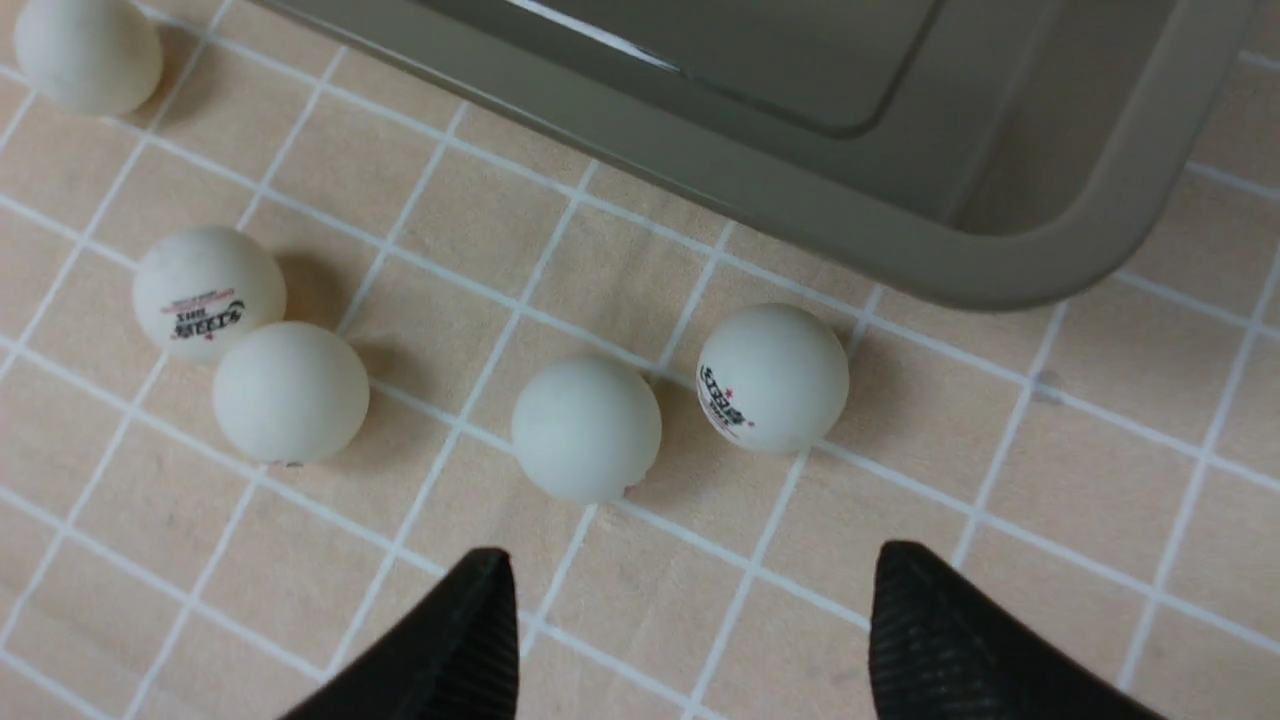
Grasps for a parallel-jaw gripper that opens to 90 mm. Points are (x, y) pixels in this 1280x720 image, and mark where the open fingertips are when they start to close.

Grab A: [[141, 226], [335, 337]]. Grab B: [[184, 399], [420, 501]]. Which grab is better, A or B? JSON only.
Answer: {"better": "B", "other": "finger_hits_object"}

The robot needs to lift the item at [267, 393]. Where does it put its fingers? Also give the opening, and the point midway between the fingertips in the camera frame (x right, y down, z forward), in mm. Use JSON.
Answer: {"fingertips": [[273, 506], [366, 309]], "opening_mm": 62, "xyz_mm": [-98, 9, 264]}

